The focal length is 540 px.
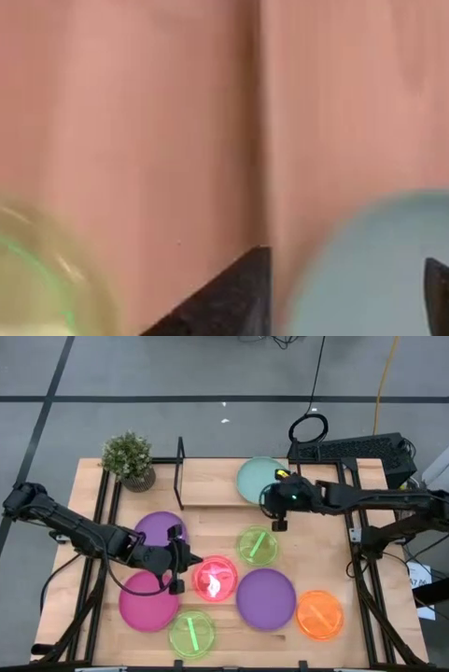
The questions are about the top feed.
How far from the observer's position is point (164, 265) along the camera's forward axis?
27.5 cm

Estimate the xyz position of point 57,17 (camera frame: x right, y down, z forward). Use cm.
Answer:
(-9.1, -8.3, 31.1)

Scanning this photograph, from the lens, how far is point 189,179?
298mm

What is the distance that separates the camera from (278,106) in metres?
0.282

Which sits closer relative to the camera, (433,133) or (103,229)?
(103,229)

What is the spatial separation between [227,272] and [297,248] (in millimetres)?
161

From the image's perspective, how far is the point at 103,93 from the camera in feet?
0.991

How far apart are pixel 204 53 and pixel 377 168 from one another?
0.418 feet

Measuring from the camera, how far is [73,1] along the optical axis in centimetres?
31.9

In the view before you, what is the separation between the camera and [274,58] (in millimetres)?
294

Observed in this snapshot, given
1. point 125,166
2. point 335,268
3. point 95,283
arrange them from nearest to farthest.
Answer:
point 335,268, point 95,283, point 125,166

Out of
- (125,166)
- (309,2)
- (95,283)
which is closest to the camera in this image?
(95,283)

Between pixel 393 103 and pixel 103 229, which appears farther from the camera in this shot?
pixel 393 103

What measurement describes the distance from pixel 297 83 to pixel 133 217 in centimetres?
11.2

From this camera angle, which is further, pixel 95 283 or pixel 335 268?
pixel 95 283

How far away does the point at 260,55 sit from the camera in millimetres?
299

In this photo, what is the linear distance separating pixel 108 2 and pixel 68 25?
0.029 m

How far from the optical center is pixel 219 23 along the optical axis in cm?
34.8

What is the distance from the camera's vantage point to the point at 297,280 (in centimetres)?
24.4

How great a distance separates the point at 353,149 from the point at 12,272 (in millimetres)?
176

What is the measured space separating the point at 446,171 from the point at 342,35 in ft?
0.332

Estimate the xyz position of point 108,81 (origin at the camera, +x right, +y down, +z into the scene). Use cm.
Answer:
(-6.2, -4.7, 30.6)

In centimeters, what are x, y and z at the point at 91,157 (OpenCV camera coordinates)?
(-6.7, -0.5, 28.6)
